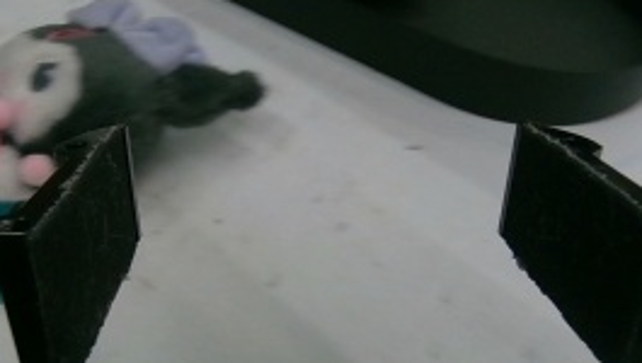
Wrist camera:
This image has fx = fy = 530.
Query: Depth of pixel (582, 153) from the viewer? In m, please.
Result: 0.095 m
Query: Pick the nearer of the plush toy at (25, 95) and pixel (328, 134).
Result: the plush toy at (25, 95)
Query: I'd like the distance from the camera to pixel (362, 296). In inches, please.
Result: 6.9 in
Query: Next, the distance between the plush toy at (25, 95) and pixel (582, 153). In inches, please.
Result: 6.0 in
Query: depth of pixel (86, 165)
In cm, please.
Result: 8.5 cm
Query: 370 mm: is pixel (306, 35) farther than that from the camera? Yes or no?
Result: no
